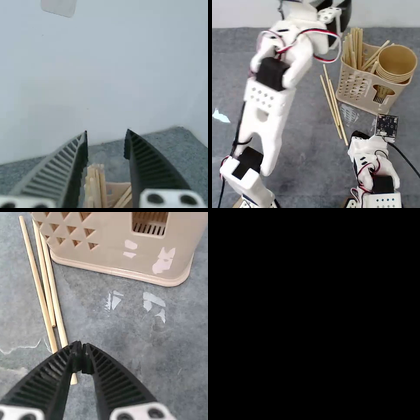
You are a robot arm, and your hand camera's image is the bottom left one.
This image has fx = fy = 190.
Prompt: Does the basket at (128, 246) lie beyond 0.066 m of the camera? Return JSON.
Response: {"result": true}

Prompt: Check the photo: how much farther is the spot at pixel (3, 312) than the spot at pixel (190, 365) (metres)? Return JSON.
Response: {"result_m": 0.042}

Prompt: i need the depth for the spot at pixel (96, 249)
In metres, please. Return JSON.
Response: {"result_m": 0.175}

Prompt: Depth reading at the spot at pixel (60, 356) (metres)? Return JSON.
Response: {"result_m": 0.114}

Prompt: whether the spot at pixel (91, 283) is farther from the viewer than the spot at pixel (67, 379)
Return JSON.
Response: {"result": true}

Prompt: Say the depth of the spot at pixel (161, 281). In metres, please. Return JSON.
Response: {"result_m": 0.185}

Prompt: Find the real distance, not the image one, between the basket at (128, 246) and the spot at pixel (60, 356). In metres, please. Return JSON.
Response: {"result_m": 0.101}

